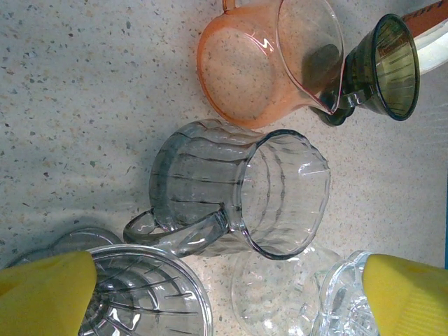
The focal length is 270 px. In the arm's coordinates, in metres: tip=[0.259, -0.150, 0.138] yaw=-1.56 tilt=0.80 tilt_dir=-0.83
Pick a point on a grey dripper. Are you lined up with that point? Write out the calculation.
Grey dripper: at (140, 294)
Going straight down, the gripper lands at: (166, 240)
Offset right in the picture ~ 0.000 m
Offset up in the picture ~ -0.038 m
Picture right, in the arm's axes = (cos(yaw), sin(yaw)) = (cos(-1.56), sin(-1.56)) = (0.011, -1.000)
Picture up, in the arm's axes = (-sin(yaw), cos(yaw)) = (1.000, 0.011)
Move = offset right * picture right + offset up * picture up = 0.000 * (0.011, -1.000) + (-0.038) * (1.000, 0.011) = (-0.038, 0.000) m
New position = tip + move = (0.259, -0.150) + (-0.038, 0.000) = (0.221, -0.150) m
Length of the move = sqrt((-0.038)**2 + 0.000**2) = 0.038 m
Lined up (within 0.02 m)? 0.038 >= 0.02, so no
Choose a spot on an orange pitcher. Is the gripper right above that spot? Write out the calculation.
Orange pitcher: at (266, 63)
Going straight down, the gripper lands at: (166, 240)
Offset right in the picture ~ 0.143 m
Offset up in the picture ~ 0.146 m
Picture right, in the arm's axes = (cos(yaw), sin(yaw)) = (cos(-1.56), sin(-1.56)) = (0.011, -1.000)
Picture up, in the arm's axes = (-sin(yaw), cos(yaw)) = (1.000, 0.011)
Move = offset right * picture right + offset up * picture up = 0.143 * (0.011, -1.000) + 0.146 * (1.000, 0.011) = (0.148, -0.141) m
New position = tip + move = (0.259, -0.150) + (0.148, -0.141) = (0.407, -0.291) m
Length of the move = sqrt(0.148**2 + (-0.141)**2) = 0.204 m
Lined up (within 0.02 m)? 0.204 >= 0.02, so no
